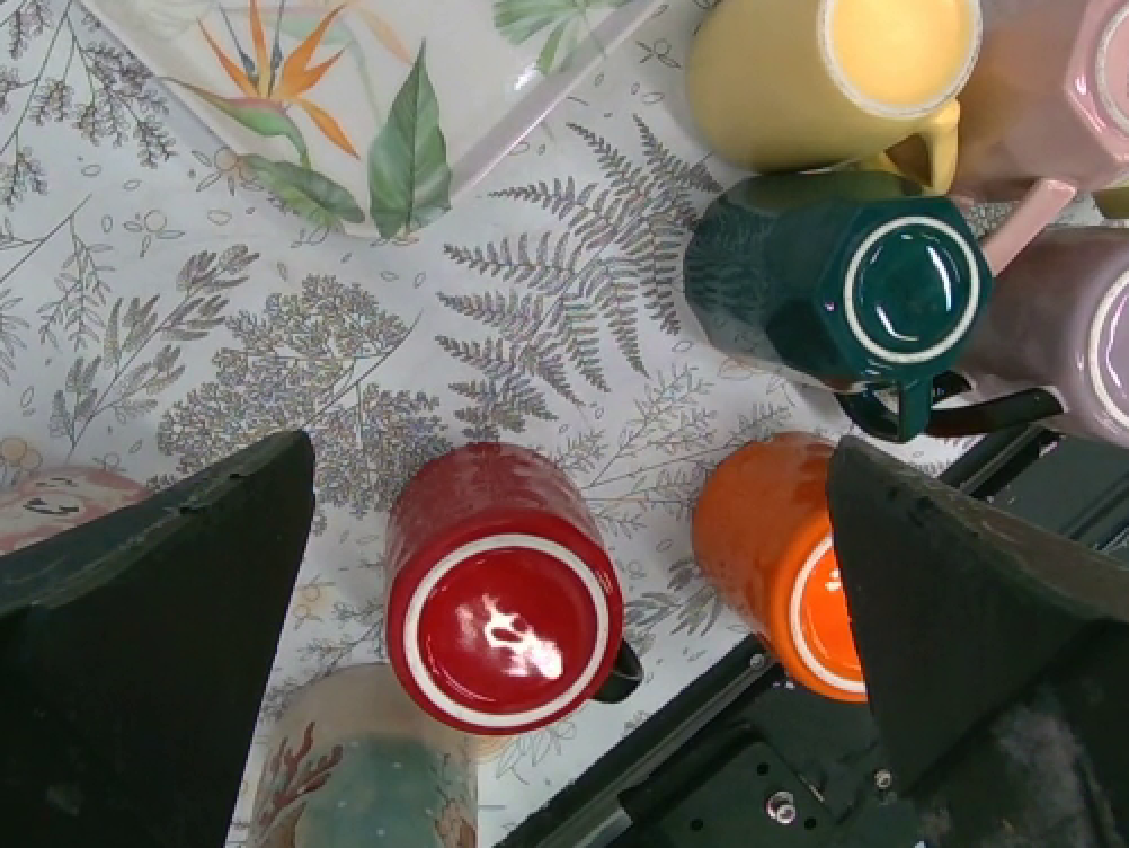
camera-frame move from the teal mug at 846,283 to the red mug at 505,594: 107mm left, 103mm down and 23mm forward
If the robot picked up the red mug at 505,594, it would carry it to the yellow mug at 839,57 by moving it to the right in the frame.
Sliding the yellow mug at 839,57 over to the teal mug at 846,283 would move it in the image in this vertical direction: down.
